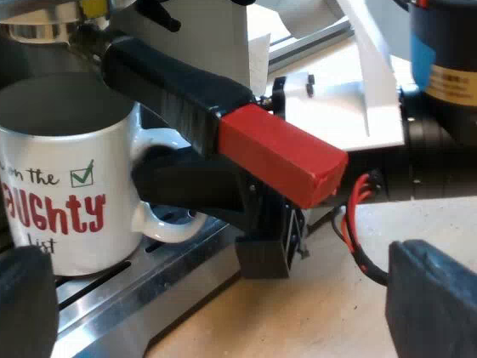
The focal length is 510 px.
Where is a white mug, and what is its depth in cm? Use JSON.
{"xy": [60, 179], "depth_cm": 27.0}
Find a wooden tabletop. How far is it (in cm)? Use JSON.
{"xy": [315, 307], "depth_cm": 36.4}
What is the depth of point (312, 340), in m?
0.342
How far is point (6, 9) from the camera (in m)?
0.184
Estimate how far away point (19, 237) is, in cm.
30.0
